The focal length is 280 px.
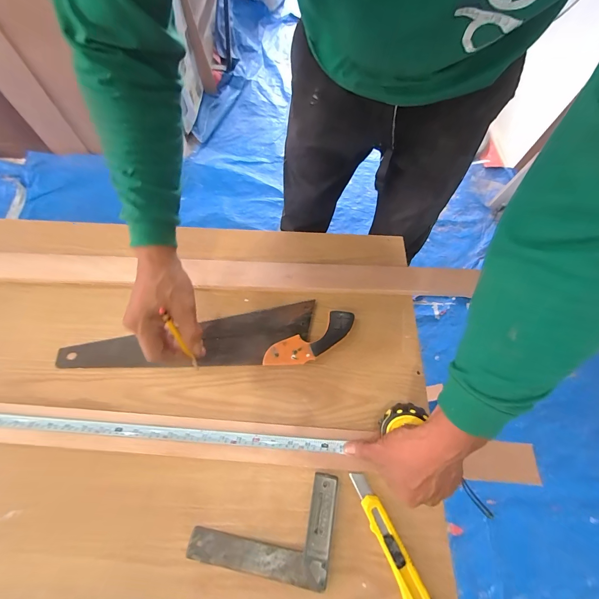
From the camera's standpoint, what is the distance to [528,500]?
1033 mm

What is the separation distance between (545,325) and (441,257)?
1.270 metres

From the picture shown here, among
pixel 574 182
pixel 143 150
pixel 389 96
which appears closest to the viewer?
pixel 574 182

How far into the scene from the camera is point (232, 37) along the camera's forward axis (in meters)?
1.940

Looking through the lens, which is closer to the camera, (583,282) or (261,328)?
(583,282)

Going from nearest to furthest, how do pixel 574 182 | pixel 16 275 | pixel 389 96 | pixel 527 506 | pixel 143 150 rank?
1. pixel 574 182
2. pixel 143 150
3. pixel 389 96
4. pixel 16 275
5. pixel 527 506

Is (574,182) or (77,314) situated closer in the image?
(574,182)

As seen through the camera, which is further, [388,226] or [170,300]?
[388,226]

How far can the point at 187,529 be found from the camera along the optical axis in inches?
15.33

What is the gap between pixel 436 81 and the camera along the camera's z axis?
16.77 inches

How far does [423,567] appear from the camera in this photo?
1.266 ft

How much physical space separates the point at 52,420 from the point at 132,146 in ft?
1.351

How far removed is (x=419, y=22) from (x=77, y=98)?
1555mm

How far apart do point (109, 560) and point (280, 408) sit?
289 millimetres

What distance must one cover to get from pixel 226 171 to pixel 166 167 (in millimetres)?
1422

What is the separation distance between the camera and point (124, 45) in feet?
0.942

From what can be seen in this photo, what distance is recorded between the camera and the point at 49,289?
52.7cm

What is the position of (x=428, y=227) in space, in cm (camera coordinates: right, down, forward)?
(33.5, -18.7, 73.2)

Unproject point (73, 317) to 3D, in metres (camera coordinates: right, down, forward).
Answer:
(-0.401, 0.032, 0.503)

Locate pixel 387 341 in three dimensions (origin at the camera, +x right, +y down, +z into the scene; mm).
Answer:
(160, 77, 514)

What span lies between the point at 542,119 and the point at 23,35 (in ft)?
7.382

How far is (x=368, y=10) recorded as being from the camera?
32.6cm

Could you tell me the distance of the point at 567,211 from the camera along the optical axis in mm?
203
